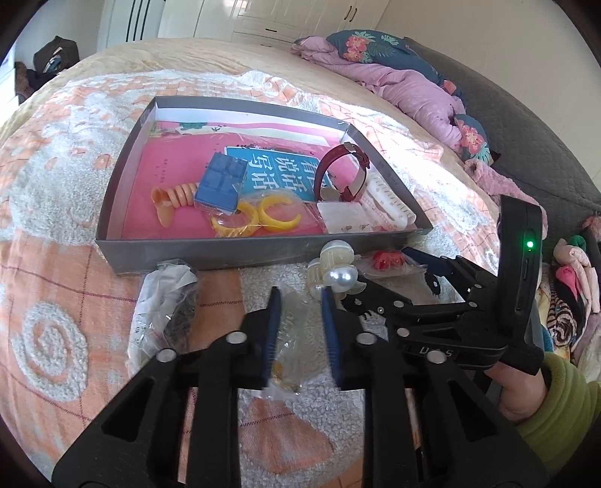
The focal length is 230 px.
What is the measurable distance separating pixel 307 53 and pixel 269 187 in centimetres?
151.5

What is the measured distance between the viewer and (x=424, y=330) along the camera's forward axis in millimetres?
110

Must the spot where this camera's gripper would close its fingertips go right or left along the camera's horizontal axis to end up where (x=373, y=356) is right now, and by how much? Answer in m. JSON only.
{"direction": "right", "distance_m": 0.025}

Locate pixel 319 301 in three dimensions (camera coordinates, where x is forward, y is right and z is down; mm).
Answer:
(168, 14, 46)

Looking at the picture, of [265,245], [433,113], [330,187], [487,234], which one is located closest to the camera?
[265,245]

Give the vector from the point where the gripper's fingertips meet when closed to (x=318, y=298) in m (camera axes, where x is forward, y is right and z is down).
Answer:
(0.033, 0.013, 0.008)

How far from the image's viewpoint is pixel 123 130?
0.203m

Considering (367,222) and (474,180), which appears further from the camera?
(474,180)

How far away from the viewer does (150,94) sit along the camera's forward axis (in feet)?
0.926

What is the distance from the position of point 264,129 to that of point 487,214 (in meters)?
0.585

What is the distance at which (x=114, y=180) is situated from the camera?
0.409ft

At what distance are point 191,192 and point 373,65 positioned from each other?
135.6cm

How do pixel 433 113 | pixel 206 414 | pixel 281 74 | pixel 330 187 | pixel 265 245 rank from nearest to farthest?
pixel 206 414 < pixel 265 245 < pixel 330 187 < pixel 281 74 < pixel 433 113

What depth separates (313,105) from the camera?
38.4cm

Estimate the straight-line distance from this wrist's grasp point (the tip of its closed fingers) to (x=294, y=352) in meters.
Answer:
0.039

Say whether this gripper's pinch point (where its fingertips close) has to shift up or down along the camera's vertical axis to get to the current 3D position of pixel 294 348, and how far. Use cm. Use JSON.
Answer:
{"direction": "down", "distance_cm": 3.6}

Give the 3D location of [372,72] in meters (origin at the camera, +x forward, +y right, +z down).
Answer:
(1.014, 0.410, -0.946)

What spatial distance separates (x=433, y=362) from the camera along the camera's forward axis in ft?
0.201

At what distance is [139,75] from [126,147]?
1.364 feet

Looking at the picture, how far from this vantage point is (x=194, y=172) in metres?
0.199

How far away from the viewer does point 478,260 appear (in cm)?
29.4

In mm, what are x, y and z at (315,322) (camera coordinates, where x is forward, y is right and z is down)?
(156, 11, 59)

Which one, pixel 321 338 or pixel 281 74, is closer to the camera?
pixel 321 338

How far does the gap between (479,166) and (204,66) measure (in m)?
0.972

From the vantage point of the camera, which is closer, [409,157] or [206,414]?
[206,414]

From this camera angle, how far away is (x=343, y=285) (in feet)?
0.482

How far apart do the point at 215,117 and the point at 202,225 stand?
18.6 centimetres
